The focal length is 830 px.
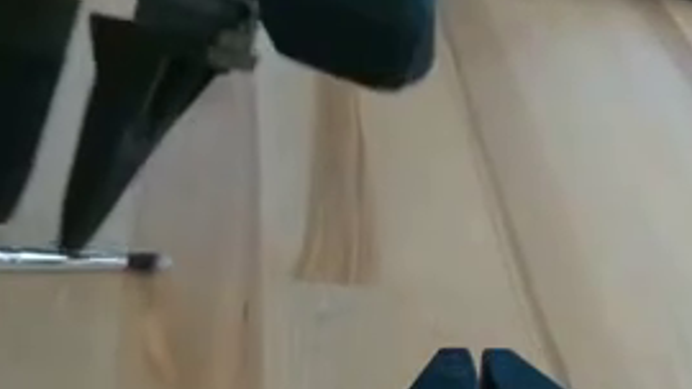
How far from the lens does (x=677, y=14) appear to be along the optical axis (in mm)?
523

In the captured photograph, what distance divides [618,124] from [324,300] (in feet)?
0.671

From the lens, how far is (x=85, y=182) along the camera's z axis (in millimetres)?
238

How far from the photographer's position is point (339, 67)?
201 mm

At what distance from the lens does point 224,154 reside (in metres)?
0.324

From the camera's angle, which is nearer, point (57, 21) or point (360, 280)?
point (57, 21)

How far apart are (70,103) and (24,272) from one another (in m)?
0.089

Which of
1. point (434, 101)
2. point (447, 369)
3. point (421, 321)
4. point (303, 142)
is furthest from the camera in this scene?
point (434, 101)

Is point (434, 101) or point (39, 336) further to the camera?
point (434, 101)

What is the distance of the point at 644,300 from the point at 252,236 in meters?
0.152

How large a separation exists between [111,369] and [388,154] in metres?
0.150

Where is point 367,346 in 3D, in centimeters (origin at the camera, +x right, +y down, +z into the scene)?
(0.7, 4.9, 26.9)

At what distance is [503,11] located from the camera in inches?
18.48

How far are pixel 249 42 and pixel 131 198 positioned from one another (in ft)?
0.291

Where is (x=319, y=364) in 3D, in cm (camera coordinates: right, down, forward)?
(-0.8, 5.3, 25.9)

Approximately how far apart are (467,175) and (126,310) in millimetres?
154

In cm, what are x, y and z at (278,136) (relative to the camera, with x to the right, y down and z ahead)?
(-2.6, -2.3, 34.0)

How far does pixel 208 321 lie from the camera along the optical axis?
26.3cm

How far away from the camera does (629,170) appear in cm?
37.8

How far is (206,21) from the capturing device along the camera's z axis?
21.8cm

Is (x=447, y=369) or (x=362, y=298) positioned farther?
(x=362, y=298)

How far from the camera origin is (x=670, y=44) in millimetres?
488

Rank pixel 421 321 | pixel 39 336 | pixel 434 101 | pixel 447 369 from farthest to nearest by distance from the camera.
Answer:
pixel 434 101, pixel 421 321, pixel 39 336, pixel 447 369
